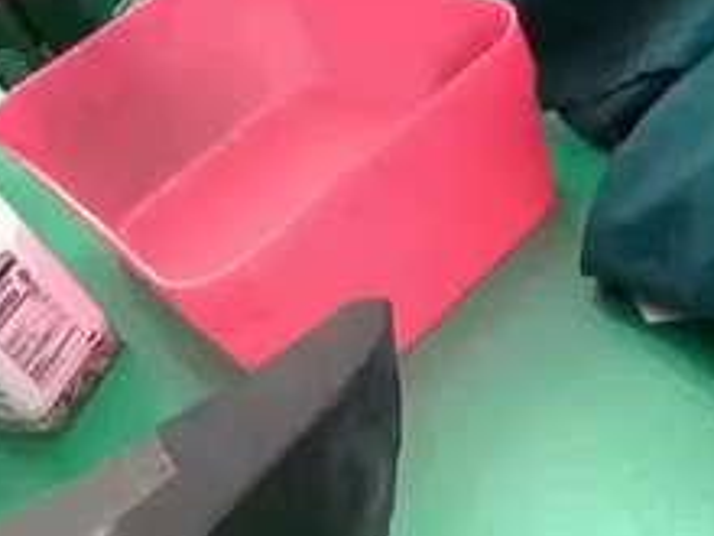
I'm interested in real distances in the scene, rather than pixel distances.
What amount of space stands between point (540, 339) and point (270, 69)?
20.8 centimetres

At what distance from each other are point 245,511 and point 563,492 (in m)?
0.204

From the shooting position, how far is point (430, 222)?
0.309 metres

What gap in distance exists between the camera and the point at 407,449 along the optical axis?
0.296 meters

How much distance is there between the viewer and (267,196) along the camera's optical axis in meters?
0.407

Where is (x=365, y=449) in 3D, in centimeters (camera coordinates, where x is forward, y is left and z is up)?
(9.5, -0.1, -1.6)

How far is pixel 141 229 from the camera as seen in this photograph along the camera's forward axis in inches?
16.88

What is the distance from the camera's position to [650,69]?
296 mm

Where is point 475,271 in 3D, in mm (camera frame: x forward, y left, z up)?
(329, -38, -1)

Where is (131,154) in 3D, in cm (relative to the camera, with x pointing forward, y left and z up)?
(44.3, 8.8, 4.7)

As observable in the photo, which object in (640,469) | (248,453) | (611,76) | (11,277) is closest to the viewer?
(248,453)

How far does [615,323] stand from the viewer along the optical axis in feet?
0.957

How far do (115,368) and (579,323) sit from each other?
16.6 centimetres

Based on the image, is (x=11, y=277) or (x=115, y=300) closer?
(x=11, y=277)

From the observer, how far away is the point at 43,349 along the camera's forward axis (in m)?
0.366

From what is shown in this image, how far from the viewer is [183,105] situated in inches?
17.63

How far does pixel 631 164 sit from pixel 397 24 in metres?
0.118

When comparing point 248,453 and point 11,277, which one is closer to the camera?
point 248,453

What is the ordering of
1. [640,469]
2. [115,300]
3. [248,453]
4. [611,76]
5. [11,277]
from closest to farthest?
[248,453] < [640,469] < [611,76] < [11,277] < [115,300]

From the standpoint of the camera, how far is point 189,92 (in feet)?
1.464

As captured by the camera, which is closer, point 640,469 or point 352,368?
point 352,368

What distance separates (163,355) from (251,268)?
106 millimetres

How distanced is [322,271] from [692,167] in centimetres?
10.3
